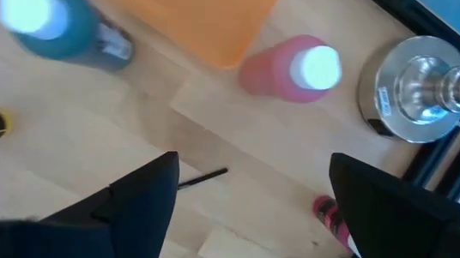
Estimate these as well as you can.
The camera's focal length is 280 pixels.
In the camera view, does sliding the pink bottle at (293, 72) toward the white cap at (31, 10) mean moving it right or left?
Left
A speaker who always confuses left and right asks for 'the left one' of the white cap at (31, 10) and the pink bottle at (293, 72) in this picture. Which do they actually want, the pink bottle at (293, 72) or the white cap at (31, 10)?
The pink bottle
